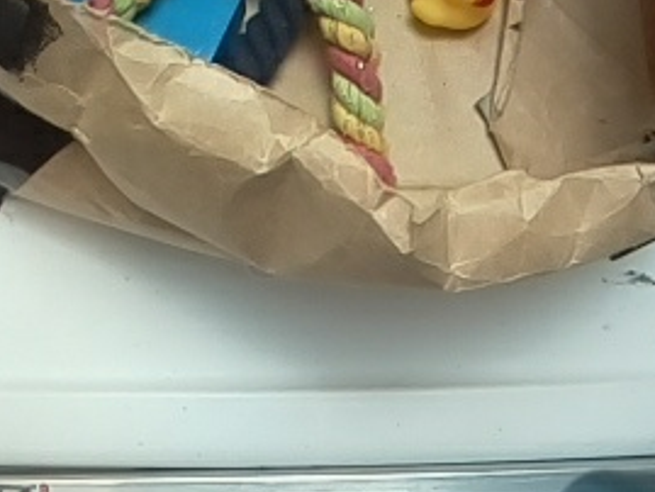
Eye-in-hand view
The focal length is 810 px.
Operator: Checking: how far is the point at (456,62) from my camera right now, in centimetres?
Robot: approximately 30 centimetres
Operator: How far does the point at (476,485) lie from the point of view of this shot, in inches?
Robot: approximately 11 inches
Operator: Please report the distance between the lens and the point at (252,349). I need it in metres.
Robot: approximately 0.28 metres
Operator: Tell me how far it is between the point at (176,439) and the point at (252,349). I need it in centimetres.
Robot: approximately 4 centimetres
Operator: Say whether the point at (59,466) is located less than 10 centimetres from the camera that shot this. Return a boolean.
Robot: false
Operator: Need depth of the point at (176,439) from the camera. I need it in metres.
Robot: approximately 0.27 metres
